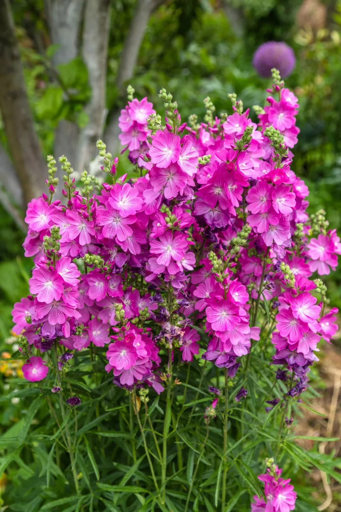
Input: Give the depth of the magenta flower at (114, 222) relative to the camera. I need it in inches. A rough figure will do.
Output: roughly 26 inches
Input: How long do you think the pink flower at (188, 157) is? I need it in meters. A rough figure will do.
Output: roughly 0.03 meters
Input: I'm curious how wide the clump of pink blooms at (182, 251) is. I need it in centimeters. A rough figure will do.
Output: roughly 29 centimeters
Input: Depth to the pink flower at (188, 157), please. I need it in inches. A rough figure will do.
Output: roughly 26 inches
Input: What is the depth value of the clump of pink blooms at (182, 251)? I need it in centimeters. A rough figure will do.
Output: roughly 66 centimeters
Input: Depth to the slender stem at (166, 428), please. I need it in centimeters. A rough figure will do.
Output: roughly 71 centimeters
